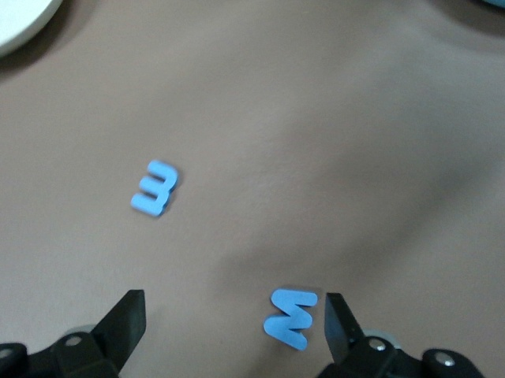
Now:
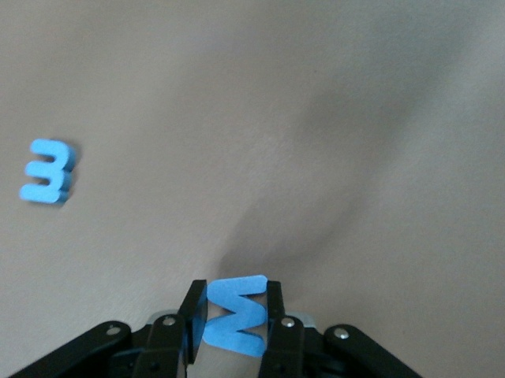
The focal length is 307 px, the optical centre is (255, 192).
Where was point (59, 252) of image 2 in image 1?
[150, 253]
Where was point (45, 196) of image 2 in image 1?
[151, 208]
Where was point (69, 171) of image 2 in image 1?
[171, 191]
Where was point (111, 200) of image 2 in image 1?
[199, 223]
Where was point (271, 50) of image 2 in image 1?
[345, 140]
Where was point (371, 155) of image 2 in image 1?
[402, 240]
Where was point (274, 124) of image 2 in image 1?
[336, 197]
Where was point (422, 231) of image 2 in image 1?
[427, 307]
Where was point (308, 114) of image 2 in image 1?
[363, 196]
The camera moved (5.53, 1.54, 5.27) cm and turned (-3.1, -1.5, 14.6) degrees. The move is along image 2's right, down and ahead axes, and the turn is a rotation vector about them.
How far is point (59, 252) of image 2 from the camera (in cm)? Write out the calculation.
Same point in image 1: (150, 253)
Lens distortion: small
Without the rotation = (150, 253) rotated by (3.1, 1.5, -14.6) degrees = (176, 259)
Shift in x = 176 − 59 = 117 px
Pixels from centre = 176 − 255 = -79 px
Depth = (focal length × move right − pixels from centre × move ahead) / shift = (307 × 5.53 − (-79) × 5.27) / 117 = (1697.71 − (-416.33)) / 117 = 2114.04 / 117 = 18.1 cm
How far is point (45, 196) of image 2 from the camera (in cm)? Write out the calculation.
Same point in image 1: (151, 208)
Lens distortion: small
Without the rotation = (151, 208) rotated by (3.1, 1.5, -14.6) degrees = (165, 216)
Shift in x = 165 − 45 = 120 px
Pixels from centre = 165 − 255 = -90 px
Depth = (focal length × move right − pixels from centre × move ahead) / shift = (307 × 5.53 − (-90) × 5.27) / 120 = (1697.71 − (-474.3)) / 120 = 2172.01 / 120 = 18.1 cm
